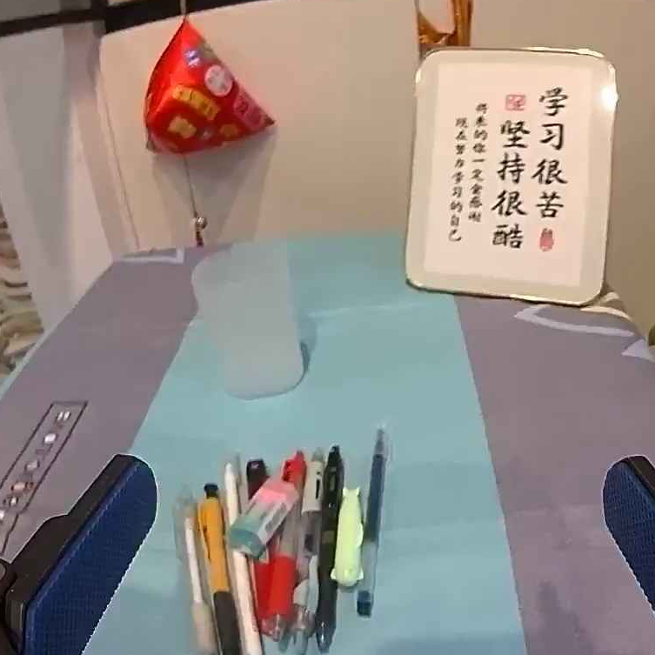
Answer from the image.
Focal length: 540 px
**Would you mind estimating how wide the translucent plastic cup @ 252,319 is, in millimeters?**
roughly 73 millimeters

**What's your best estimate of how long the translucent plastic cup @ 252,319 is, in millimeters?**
roughly 119 millimeters

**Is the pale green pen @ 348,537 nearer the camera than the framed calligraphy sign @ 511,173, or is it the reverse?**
the pale green pen

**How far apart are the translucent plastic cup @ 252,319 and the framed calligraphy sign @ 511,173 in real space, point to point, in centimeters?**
roughly 27.3 centimeters

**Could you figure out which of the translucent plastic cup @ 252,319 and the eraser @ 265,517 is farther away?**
the translucent plastic cup

